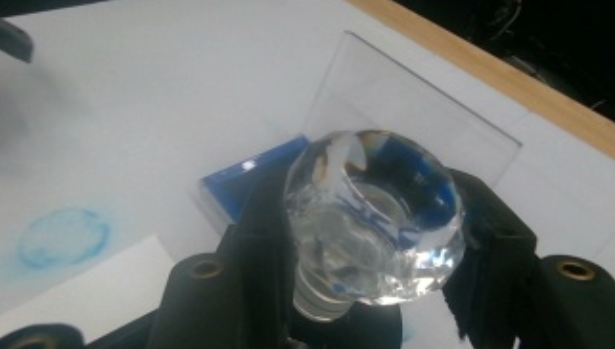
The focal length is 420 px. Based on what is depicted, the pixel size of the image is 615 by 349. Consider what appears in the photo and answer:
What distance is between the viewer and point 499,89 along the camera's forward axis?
0.451 meters

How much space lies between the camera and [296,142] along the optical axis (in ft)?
1.018

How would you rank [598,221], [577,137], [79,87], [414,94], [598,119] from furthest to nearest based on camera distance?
1. [598,119]
2. [577,137]
3. [79,87]
4. [598,221]
5. [414,94]

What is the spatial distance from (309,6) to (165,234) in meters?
0.358

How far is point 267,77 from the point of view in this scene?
398mm

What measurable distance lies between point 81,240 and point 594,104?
1.871 metres

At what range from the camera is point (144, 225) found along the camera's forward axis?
0.269 m

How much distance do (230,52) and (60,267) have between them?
0.846ft

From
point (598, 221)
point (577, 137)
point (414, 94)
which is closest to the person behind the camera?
point (414, 94)

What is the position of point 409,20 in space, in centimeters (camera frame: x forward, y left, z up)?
(55.5, -13.6, 20.5)

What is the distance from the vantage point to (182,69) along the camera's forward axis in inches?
15.58

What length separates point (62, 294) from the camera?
0.762 feet

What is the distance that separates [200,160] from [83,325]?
0.135 meters

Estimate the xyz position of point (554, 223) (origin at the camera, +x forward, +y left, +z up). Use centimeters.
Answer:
(29.4, -18.2, -3.6)

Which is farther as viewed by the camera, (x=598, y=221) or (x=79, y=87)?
(x=79, y=87)

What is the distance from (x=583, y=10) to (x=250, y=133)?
1.797 metres

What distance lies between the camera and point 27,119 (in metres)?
0.331

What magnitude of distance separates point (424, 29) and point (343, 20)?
0.116 metres

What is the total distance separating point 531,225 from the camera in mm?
291

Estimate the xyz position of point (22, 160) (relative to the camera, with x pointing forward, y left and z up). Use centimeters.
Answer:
(30.1, 19.9, 1.0)

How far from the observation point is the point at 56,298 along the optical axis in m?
0.230

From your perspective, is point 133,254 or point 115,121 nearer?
point 133,254

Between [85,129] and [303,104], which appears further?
[303,104]
